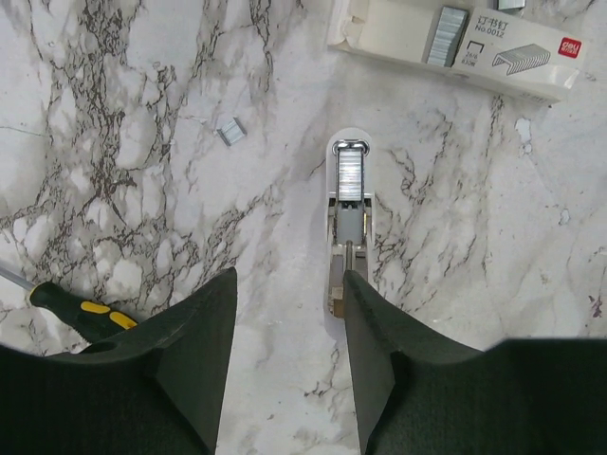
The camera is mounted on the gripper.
Forward gap along the tool axis between gripper tips and the white box at <517, 57> in millimeters?
=> 89 millimeters.
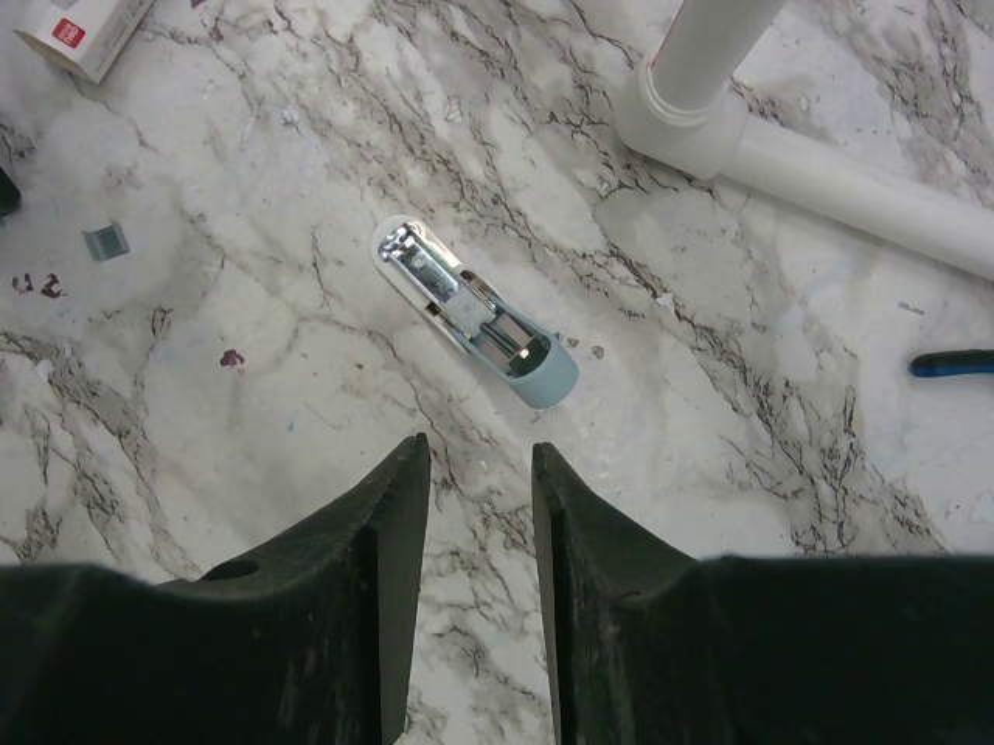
Forward gap along the tool axis between gripper tips and the white oblong staple box at <81, 34> in millimeters?
=> 167 millimeters.
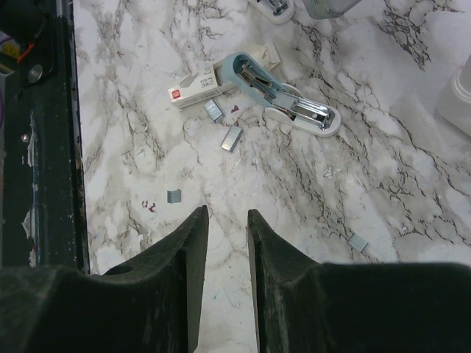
Forward gap along the tool axis between gripper tips and the stapler at <282, 99> in millimeters?
=> 140 millimeters.
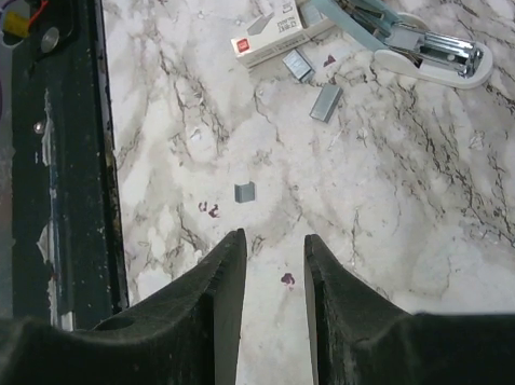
Forward gap along the tool axis between gripper tips and the white cardboard staple box at <297, 22> in millimeters?
=> 198 millimeters.
